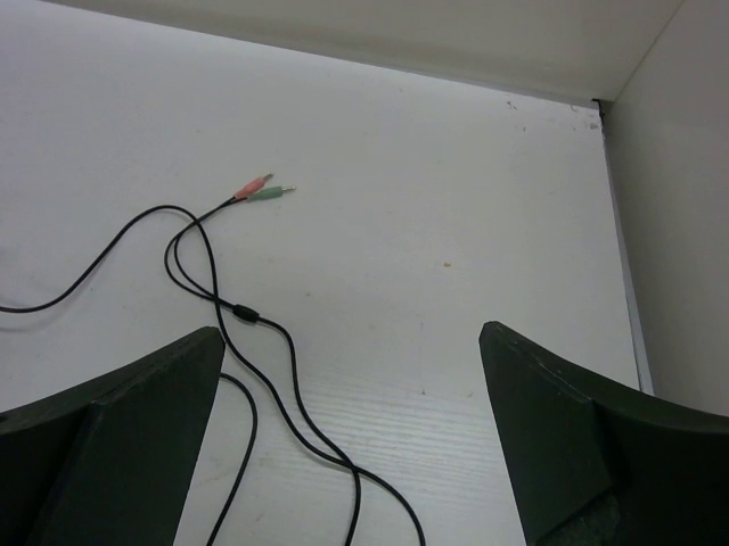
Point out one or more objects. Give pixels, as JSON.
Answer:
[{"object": "cord", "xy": [242, 309]}]

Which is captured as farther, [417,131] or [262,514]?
[417,131]

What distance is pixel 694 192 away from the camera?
0.407 m

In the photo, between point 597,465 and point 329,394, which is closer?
point 597,465

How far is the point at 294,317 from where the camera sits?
369 mm

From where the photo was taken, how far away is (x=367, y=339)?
36.6 centimetres

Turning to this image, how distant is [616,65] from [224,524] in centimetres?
61.7

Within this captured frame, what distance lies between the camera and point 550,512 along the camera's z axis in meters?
0.095

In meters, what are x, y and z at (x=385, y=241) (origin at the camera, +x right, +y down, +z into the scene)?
(0.017, -0.032, 0.416)

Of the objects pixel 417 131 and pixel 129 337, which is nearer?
pixel 129 337

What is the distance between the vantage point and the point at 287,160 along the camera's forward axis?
0.453m

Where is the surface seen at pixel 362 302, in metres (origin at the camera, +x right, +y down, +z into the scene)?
(-0.003, 0.022, 0.382)

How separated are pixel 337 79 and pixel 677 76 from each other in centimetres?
36.0

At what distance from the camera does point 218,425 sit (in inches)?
12.63

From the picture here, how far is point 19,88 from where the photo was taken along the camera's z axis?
1.536ft

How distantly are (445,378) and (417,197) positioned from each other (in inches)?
7.21

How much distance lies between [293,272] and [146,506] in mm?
298

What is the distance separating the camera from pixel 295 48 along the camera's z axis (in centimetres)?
56.1
